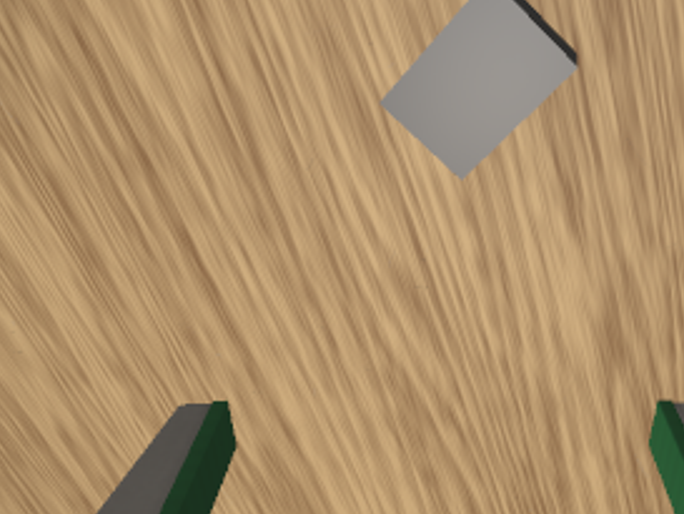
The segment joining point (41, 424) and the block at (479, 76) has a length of 12.9 inches.
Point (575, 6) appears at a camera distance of 7.7 inches.
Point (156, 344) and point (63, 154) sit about 4.0 inches from each other.
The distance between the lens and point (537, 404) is 10.9 inches.
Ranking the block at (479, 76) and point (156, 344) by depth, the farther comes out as point (156, 344).
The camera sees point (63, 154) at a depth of 11.7 inches.
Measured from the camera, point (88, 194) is 12.0 inches away.
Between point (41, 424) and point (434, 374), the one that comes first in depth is point (434, 374).
